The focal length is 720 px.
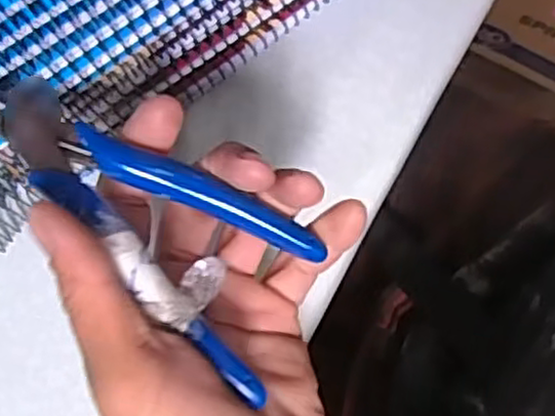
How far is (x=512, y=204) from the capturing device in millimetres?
431

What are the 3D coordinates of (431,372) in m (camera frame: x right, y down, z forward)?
(0.084, 0.091, 0.406)

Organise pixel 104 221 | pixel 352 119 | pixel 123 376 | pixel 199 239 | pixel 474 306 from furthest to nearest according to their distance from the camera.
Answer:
pixel 474 306, pixel 352 119, pixel 199 239, pixel 104 221, pixel 123 376

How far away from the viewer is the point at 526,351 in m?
0.314

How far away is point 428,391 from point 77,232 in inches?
10.51

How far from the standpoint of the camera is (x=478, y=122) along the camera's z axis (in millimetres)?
468

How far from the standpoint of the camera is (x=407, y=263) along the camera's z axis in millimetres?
433

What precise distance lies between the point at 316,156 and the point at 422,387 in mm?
154

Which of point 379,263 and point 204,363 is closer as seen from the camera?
point 204,363

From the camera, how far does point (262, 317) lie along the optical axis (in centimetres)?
24.7

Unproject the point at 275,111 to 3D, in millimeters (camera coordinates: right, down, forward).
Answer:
(-2, -45, 340)

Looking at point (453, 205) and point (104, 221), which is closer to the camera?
point (104, 221)

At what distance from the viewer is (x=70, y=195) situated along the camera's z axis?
21.0 centimetres

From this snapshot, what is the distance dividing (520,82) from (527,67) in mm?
36

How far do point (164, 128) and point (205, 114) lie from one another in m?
0.104

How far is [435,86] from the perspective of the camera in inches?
14.00

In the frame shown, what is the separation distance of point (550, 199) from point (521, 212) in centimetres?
1.6

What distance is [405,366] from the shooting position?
0.413 m

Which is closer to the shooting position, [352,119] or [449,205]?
[352,119]

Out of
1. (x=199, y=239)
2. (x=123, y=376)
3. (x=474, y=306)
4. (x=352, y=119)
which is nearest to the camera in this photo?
(x=123, y=376)

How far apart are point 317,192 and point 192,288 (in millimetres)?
48

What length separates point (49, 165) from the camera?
21.3 cm

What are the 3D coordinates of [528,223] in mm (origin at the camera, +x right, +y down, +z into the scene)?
(139, 9, 420)
